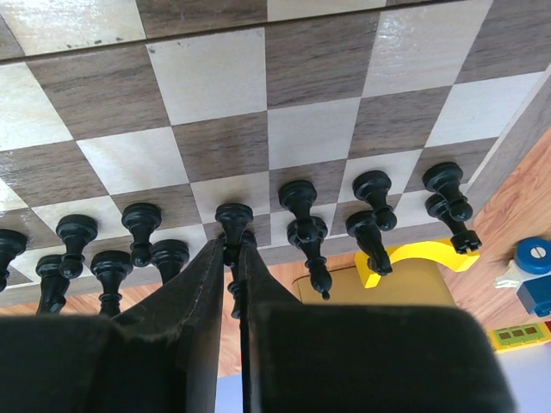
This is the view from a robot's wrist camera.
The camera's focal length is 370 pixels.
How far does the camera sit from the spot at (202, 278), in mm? The depth of the spot at (202, 278) is 103mm.
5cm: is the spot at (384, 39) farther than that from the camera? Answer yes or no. yes
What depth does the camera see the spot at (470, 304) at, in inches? Along the camera's viewing axis, the spot at (470, 304) is 17.5in out.
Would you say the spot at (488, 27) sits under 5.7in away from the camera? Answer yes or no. yes
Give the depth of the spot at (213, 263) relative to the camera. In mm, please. In camera coordinates, the spot at (213, 263) has a depth of 117mm.
